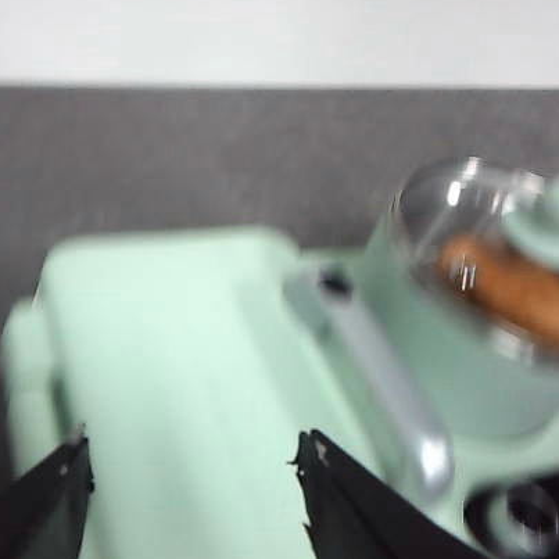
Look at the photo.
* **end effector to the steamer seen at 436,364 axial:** 20.2 cm
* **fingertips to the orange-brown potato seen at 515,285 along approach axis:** 22.1 cm
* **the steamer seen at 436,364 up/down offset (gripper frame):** 7.9 cm down
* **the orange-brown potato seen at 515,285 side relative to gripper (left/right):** Right
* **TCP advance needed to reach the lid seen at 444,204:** 28.8 cm
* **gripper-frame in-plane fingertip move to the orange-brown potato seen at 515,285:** 17.1 cm to the right and 4.1 cm down
